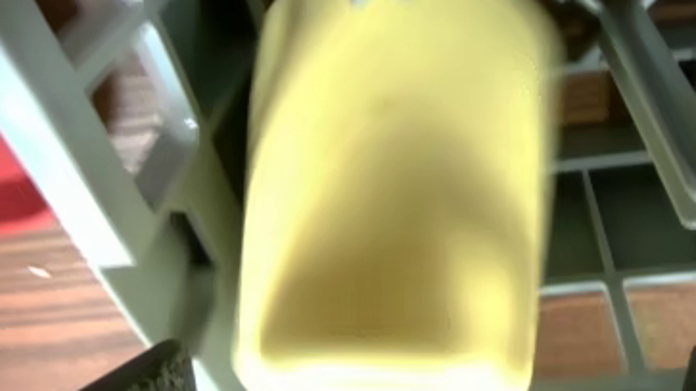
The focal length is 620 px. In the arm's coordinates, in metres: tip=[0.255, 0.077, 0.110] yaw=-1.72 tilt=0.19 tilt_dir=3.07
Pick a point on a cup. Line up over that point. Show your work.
Cup: pixel (394, 184)
Where the gripper would land: (436, 298)
Error right in the image ≈ -0.008 m
Error up in the image ≈ 0.010 m
Image right, in the arm's axes = (cos(yaw), sin(yaw)) = (cos(-1.72), sin(-1.72)) = (-0.149, -0.989)
Image up, in the arm's axes = (-sin(yaw), cos(yaw)) = (0.989, -0.149)
Move = error right × image right + error up × image up = -0.008 × (-0.149, -0.989) + 0.010 × (0.989, -0.149) = (0.011, 0.006) m
Goal = tip + move = (0.255, 0.077) + (0.011, 0.006) = (0.266, 0.083) m
Length of the move = √(0.011² + 0.006²) = 0.013 m
Already lined up (within 0.02 m)? 0.013 < 0.02, so yes
